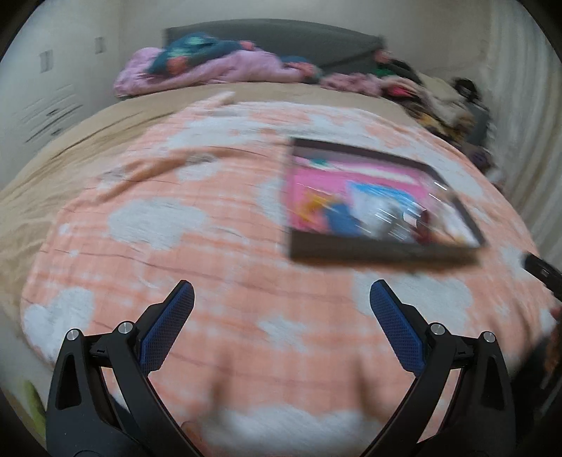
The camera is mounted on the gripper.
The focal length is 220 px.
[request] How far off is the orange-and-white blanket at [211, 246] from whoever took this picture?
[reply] 21.6 centimeters.
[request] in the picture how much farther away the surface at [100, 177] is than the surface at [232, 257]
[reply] 7.7 centimeters.
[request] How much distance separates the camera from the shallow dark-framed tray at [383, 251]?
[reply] 20.8 centimeters.
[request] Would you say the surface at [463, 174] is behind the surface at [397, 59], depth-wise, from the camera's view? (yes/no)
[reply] No.
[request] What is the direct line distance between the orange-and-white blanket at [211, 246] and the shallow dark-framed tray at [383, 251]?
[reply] 18.0 centimeters.
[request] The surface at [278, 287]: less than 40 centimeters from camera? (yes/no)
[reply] Yes.
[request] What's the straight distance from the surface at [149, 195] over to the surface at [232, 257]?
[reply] 17.5 centimeters.
